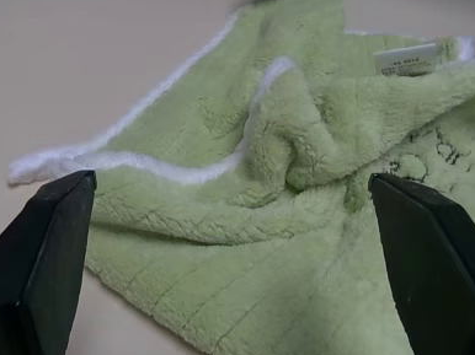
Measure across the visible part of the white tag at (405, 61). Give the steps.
Actual span ~ 2.8 cm
Edges: (375, 67), (437, 56)
Apparent span = sqrt((437 - 375)**2 + (67 - 56)**2) = 63 px
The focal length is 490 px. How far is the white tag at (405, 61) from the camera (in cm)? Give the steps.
Depth = focal length * actual span / apparent span = 490 * 2.8 / 63 = 21.8 cm
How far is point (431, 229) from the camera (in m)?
0.092
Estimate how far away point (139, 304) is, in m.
0.195
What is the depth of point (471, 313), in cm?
7.7
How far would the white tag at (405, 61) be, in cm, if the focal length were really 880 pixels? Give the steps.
Depth = focal length * actual span / apparent span = 880 * 2.8 / 63 = 39.1 cm
